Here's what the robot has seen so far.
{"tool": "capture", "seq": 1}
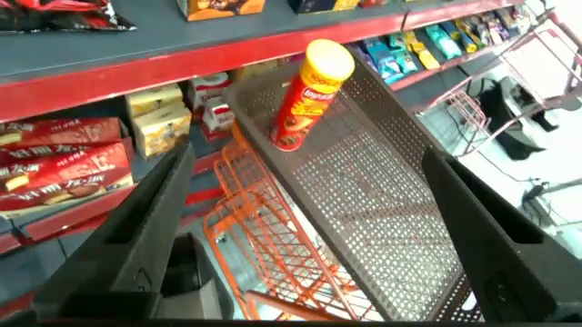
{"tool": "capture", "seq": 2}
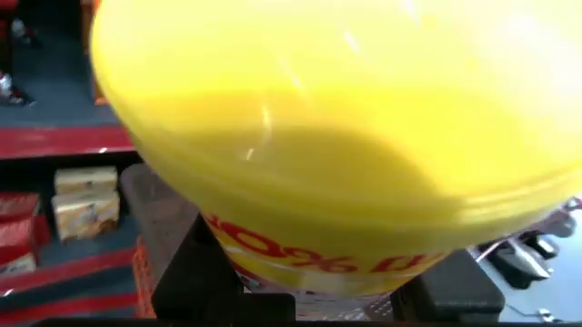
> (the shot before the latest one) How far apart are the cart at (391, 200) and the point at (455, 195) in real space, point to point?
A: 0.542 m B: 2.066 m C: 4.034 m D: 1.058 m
A
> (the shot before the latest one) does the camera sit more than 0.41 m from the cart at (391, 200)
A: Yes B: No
A
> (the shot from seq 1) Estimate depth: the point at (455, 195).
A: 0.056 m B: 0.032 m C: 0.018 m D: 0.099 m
D
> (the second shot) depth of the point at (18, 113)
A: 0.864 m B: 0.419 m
B
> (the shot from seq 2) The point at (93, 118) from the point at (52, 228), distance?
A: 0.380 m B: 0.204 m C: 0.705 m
A
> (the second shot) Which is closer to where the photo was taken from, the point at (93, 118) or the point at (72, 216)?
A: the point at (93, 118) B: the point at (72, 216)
A
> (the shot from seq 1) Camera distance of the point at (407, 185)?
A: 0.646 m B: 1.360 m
A
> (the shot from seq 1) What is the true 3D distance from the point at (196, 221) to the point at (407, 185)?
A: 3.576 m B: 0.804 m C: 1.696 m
B
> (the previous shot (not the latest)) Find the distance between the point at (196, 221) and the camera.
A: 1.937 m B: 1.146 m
B
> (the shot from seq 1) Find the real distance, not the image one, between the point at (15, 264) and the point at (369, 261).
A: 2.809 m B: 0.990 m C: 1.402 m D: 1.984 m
B
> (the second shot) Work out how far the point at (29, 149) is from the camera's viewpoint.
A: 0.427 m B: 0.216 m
A
